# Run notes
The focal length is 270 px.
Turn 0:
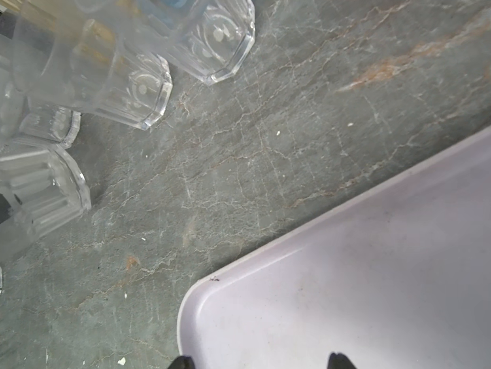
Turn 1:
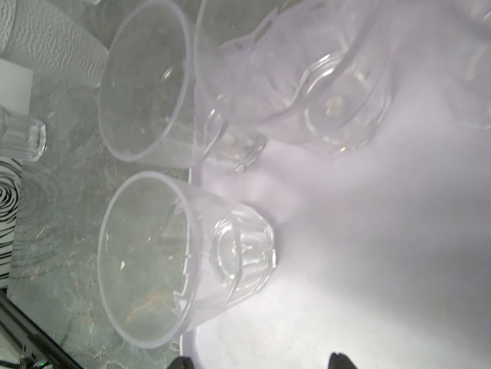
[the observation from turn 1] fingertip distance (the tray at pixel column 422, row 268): 0.11 m
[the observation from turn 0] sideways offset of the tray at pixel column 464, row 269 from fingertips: right: 0.09 m
